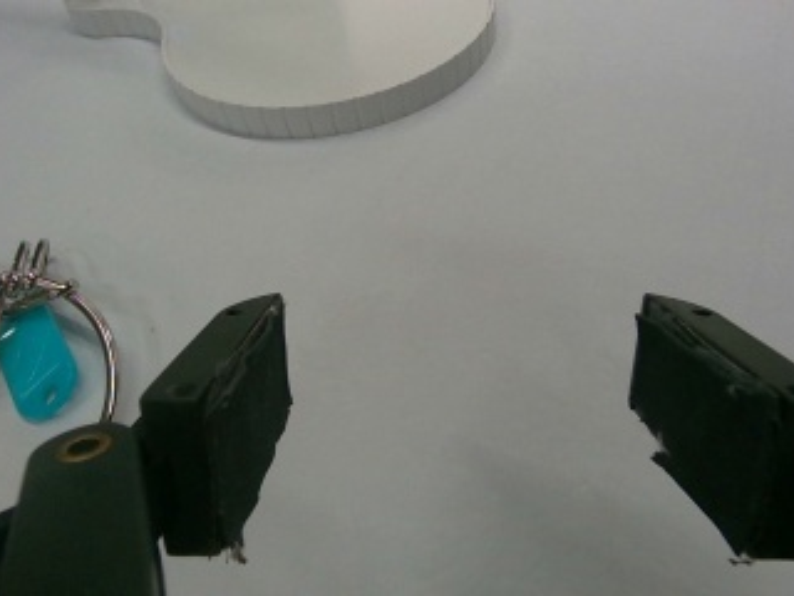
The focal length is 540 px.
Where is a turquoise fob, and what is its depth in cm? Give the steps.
Pixel: (35, 361)
Endpoints: (6, 377), (68, 352)
Apparent span = sqrt((68 - 6)**2 + (377 - 352)**2) = 67 px
Real span ~ 2.1 cm
Distance from the camera = focal length * real span / apparent span = 540 * 2.1 / 67 = 16.9 cm
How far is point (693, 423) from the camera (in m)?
0.082
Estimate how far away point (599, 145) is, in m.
0.212
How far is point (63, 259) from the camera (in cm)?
20.3
